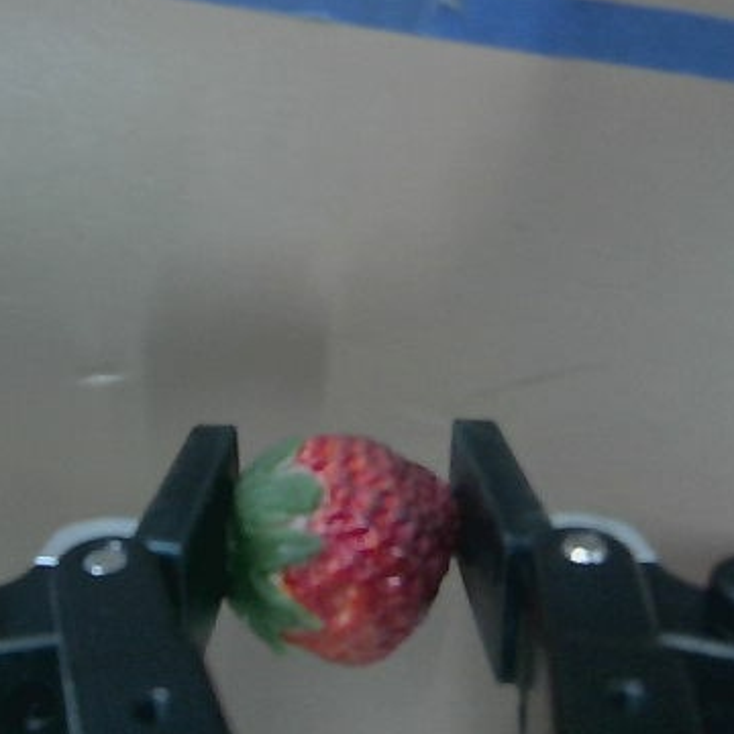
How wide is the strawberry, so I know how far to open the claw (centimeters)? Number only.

3.1

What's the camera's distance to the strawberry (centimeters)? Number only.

13.1

